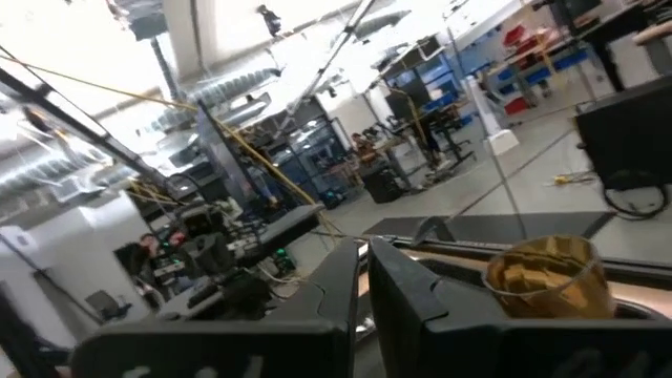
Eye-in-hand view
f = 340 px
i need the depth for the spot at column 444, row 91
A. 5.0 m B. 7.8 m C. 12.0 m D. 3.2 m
A
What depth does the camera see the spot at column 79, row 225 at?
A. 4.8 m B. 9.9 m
A
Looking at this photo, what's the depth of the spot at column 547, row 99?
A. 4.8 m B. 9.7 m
A
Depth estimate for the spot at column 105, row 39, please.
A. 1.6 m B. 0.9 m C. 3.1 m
C
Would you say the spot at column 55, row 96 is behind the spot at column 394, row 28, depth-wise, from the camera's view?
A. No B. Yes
A
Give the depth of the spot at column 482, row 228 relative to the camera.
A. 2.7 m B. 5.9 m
A
